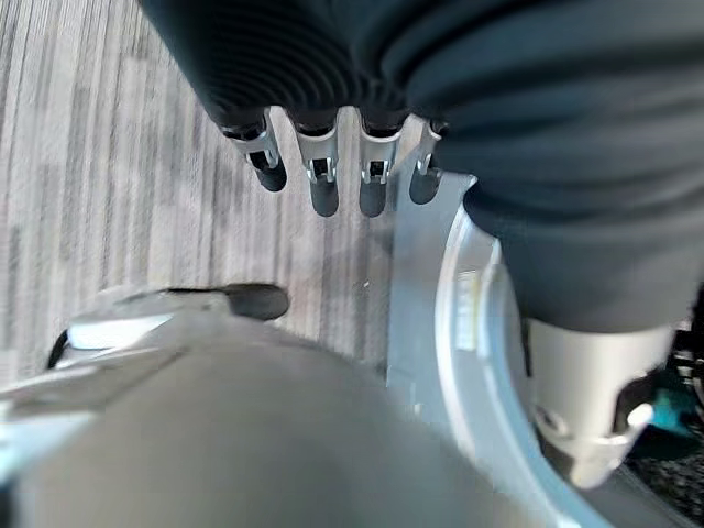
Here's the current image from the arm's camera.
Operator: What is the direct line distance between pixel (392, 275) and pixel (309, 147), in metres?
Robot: Estimated: 0.495 metres.
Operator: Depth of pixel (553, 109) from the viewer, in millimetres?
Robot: Around 48 millimetres.
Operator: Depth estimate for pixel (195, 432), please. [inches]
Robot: 3.8 inches, roughly.
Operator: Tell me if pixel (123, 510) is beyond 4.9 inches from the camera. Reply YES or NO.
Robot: NO
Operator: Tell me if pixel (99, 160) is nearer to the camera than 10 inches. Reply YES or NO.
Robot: NO
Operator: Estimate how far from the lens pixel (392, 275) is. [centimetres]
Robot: Roughly 63.5 centimetres.
